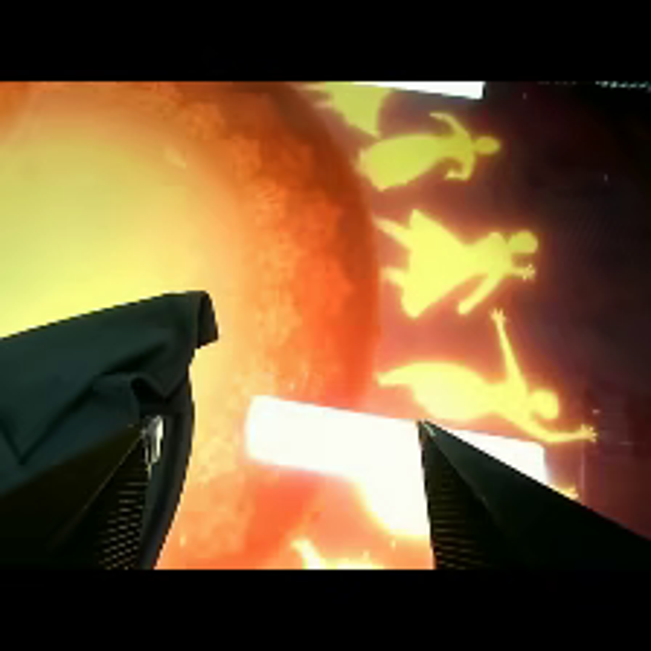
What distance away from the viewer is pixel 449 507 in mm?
170
